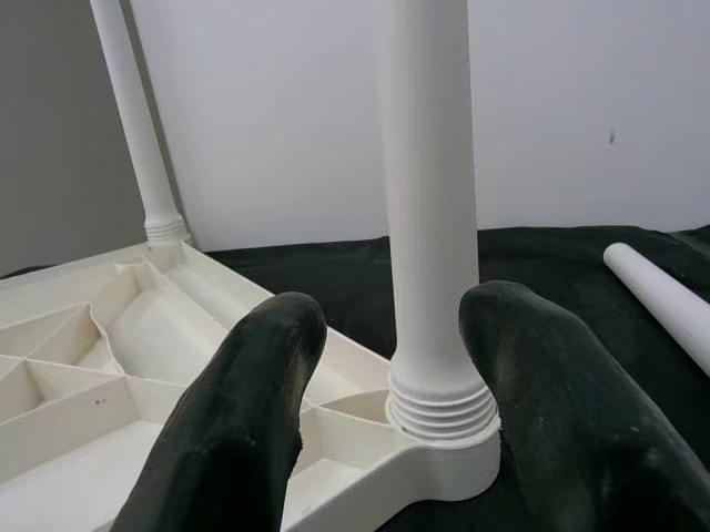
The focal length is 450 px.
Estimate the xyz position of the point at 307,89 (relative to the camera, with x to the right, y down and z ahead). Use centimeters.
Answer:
(-5.2, -18.7, 48.8)

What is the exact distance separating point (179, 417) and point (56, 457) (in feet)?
0.739

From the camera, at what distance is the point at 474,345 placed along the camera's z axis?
0.091 metres

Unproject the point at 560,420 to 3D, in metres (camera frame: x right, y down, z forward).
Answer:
(0.028, 0.022, 0.061)

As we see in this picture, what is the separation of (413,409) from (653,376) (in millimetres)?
148

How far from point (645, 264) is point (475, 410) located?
22.8cm

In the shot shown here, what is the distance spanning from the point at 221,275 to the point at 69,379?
0.187 metres

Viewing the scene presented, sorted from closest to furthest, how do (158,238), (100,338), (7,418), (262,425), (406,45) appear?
1. (262,425)
2. (406,45)
3. (7,418)
4. (100,338)
5. (158,238)

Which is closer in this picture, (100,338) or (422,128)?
(422,128)

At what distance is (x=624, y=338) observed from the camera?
0.282 meters

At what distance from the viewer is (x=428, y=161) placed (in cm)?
16.9

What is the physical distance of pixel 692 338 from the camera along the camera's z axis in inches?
9.64

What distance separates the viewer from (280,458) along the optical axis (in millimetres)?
64

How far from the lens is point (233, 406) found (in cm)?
6.1

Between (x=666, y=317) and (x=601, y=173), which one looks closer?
(x=666, y=317)

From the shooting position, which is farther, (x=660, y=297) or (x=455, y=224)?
(x=660, y=297)

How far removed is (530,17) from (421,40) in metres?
0.321

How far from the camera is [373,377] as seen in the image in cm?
24.1

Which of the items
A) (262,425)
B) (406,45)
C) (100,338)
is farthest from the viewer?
(100,338)

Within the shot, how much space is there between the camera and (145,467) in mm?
61

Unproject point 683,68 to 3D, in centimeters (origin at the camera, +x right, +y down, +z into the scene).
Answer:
(28.8, -16.8, 39.1)

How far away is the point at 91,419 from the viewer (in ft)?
0.783

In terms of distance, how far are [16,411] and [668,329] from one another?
0.383 meters
